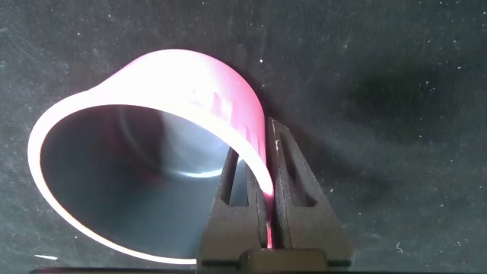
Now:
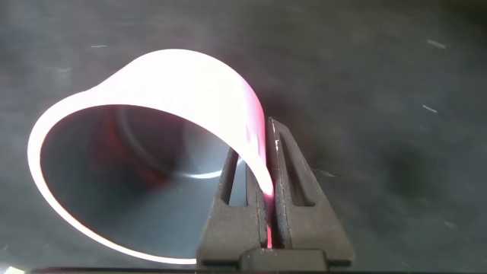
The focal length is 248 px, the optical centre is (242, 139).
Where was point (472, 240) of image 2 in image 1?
[353, 199]
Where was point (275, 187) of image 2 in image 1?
on the gripper
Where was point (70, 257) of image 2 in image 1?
out of view
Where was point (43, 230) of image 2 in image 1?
out of view
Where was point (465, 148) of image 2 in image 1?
[308, 101]
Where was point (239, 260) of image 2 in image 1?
on the gripper
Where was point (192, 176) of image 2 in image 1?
moved
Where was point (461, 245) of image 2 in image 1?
[345, 207]
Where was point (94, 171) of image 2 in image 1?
on the gripper
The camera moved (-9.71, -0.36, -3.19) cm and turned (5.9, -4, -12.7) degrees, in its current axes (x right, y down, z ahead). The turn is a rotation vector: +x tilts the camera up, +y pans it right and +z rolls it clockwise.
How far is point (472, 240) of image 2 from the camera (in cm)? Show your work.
Same point in image 1: (353, 199)
Lens distortion: small
Without the rotation = (353, 199) rotated by (-5.9, 4, 12.7) degrees = (359, 256)
Shift in x = 359 - 472 = -113 px
Pixels from centre = 359 - 242 = 117 px
Depth = (focal length * move right - pixels from centre * move ahead) / shift = (248 * (-9.71) - 117 * (-3.19)) / (-113) = (-2408.08 - (-373.23)) / (-113) = -2034.85 / (-113) = 18.0 cm
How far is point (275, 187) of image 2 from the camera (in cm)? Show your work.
Same point in image 1: it moves with the camera, so can't triangulate
Estimated depth ≈ 7.1 cm
